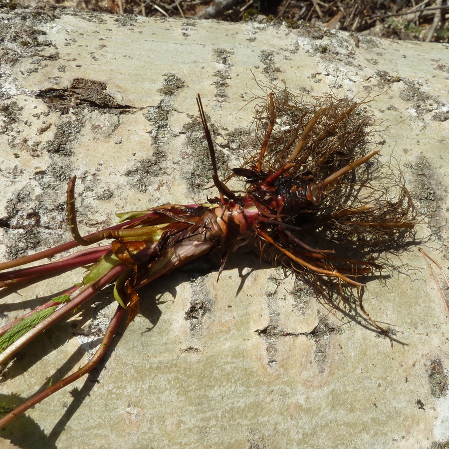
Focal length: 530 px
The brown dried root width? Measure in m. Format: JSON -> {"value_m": 0.062}
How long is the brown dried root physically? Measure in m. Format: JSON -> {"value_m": 0.110}
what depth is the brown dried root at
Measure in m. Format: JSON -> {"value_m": 0.221}
